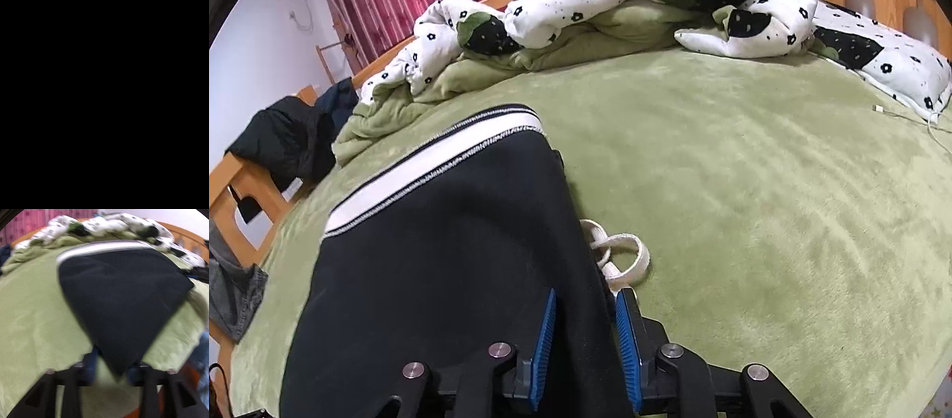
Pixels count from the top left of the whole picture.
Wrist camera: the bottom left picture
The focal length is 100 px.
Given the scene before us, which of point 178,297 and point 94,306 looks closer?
point 94,306

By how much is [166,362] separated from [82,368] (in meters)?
0.12

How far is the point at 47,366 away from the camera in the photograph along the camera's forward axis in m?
0.10

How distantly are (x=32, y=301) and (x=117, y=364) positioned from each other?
225 mm

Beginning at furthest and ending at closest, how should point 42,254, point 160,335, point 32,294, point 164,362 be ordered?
1. point 42,254
2. point 32,294
3. point 160,335
4. point 164,362

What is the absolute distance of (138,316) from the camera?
0.12m

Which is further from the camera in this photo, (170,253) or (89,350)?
(170,253)

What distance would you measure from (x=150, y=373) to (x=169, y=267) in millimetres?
272

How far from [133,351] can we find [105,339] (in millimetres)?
32

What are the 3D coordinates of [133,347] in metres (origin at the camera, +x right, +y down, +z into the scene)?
(0.031, 0.036, 0.099)

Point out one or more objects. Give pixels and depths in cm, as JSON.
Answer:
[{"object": "pants", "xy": [120, 297], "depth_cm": 13.5}]

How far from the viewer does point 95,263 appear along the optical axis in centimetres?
18.8

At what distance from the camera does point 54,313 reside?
0.538 ft

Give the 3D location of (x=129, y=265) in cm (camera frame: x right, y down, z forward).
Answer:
(5.2, -10.3, 19.0)

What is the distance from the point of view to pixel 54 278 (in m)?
0.25

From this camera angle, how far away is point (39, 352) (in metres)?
0.12

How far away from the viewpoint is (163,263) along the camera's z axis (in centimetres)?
21.3

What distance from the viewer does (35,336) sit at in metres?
0.13
